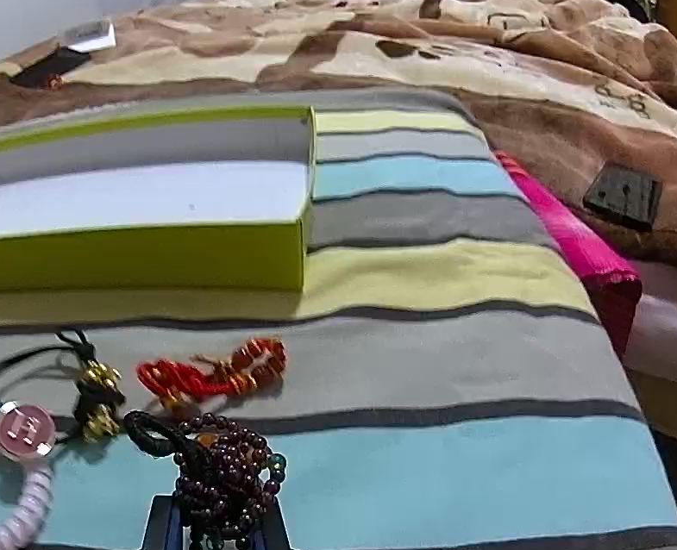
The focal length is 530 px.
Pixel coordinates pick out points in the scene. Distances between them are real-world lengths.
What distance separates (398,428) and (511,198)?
181 mm

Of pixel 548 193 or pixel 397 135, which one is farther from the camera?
pixel 548 193

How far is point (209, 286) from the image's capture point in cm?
22.3

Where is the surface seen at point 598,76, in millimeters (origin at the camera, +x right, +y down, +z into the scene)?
(479, -369, 827)

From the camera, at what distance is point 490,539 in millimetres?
132

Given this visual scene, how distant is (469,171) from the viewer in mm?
322

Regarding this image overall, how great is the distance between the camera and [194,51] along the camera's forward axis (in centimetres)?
87.0

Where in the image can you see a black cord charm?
[100,394]

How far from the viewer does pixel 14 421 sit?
0.138 metres

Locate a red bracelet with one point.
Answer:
(214, 376)

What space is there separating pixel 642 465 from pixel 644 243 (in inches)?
13.98

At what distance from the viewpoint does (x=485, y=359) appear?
0.190 m

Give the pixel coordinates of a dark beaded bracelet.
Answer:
[227, 471]

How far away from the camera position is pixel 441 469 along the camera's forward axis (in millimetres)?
152

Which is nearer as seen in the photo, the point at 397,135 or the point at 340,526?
the point at 340,526

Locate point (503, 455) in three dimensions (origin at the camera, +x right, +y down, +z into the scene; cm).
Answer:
(5.4, 5.4, 15.6)

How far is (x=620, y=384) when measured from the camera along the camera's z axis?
0.185 metres

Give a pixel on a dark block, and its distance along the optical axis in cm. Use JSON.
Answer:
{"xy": [623, 195], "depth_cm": 50.6}

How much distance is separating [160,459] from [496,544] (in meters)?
0.105

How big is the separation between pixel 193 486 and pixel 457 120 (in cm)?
36.9

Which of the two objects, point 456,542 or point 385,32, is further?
point 385,32
